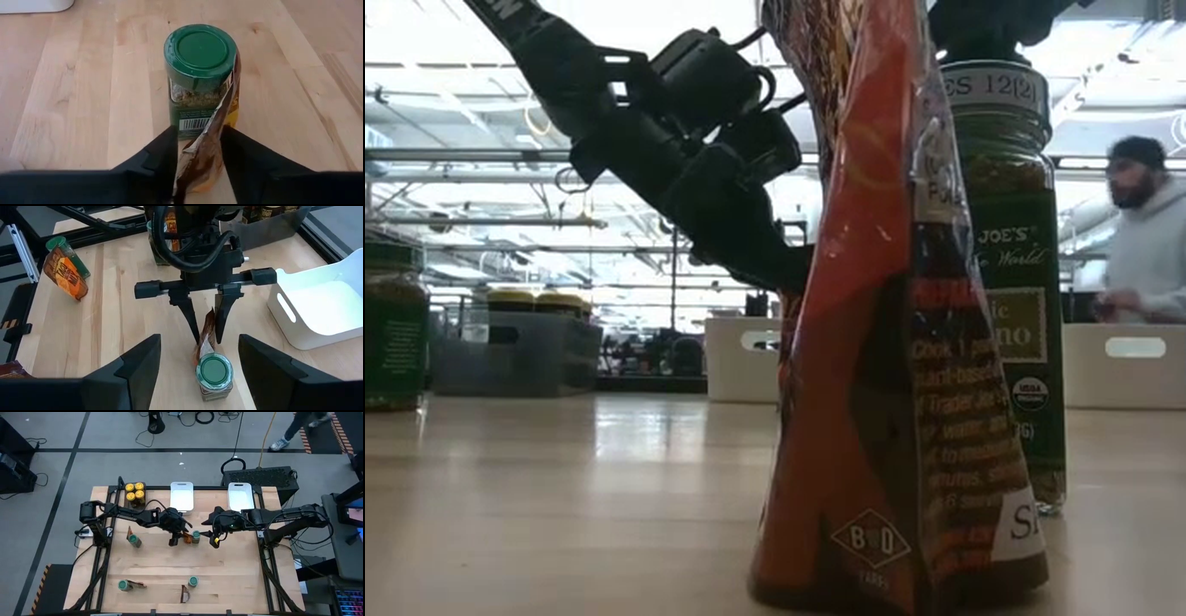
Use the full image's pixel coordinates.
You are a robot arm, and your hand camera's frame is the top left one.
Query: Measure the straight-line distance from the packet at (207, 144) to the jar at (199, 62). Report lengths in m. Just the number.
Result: 0.05
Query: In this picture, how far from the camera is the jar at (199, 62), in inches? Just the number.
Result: 4
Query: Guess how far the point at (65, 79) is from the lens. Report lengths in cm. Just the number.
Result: 22
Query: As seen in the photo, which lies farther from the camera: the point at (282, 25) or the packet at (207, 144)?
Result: point at (282, 25)
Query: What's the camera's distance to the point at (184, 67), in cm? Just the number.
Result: 10
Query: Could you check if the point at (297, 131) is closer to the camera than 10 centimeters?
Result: no
